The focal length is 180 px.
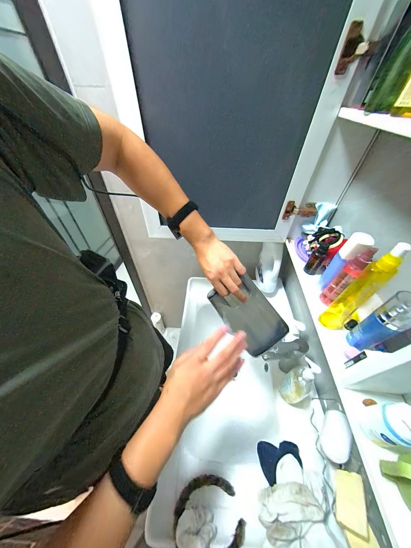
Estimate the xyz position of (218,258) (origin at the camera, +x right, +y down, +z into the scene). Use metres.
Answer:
(0.030, -0.036, 0.412)

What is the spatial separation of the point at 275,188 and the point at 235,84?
31.3 centimetres

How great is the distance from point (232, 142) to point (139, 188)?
0.27 metres

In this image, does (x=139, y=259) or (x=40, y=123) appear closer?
(x=40, y=123)

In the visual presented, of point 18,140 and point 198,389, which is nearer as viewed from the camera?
point 18,140

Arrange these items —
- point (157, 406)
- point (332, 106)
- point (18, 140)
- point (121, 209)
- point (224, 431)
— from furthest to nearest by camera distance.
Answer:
1. point (121, 209)
2. point (224, 431)
3. point (332, 106)
4. point (157, 406)
5. point (18, 140)

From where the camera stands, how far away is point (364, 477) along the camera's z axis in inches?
15.36

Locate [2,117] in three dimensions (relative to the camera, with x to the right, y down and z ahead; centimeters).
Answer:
(-19.5, -15.0, 17.4)

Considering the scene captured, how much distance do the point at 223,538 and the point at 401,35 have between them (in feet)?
3.34

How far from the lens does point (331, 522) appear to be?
1.357 ft

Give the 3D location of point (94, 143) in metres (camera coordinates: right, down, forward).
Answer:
(-0.167, -0.197, 0.274)

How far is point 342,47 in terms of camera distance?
0.35 metres

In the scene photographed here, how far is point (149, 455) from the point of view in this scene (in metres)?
0.27

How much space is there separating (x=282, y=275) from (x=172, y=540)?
0.87 meters

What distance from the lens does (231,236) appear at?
63.2 cm

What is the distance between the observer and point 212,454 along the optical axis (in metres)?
0.53

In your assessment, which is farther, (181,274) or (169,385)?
(181,274)

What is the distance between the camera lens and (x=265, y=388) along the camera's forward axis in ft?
2.19

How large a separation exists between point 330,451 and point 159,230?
0.74 m

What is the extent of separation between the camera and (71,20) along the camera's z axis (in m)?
0.43

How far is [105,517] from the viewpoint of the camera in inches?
9.93

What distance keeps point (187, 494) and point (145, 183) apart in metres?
0.73

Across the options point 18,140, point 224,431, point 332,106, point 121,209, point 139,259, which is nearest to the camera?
point 18,140
